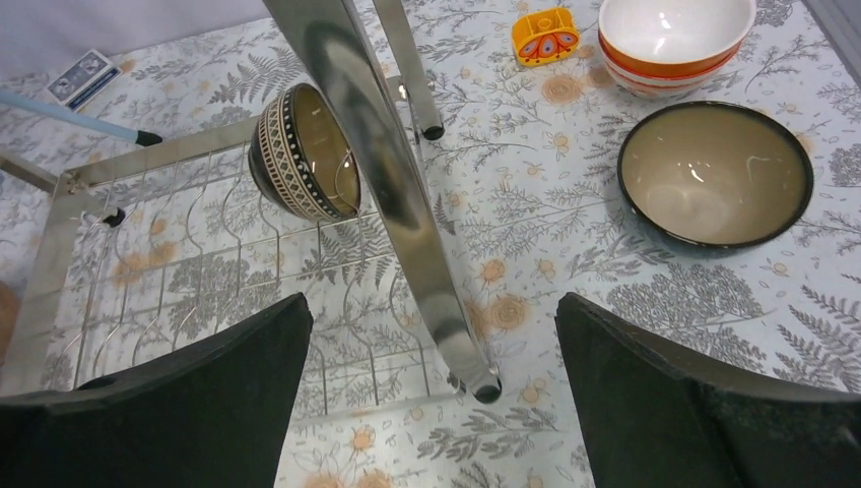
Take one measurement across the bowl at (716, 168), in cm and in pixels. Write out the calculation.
True size: about 10.9 cm
Opposite edges: (715, 102), (715, 246)
Apparent size = 246 - 102 = 144 px
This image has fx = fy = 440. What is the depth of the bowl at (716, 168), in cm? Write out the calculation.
Depth = focal length * true size / apparent size = 440 * 10.9 / 144 = 33.3 cm
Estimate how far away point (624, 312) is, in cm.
34.4
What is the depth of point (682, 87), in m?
0.371
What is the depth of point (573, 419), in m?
0.320
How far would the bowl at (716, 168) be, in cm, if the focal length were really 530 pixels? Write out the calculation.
Depth = focal length * true size / apparent size = 530 * 10.9 / 144 = 40.1 cm
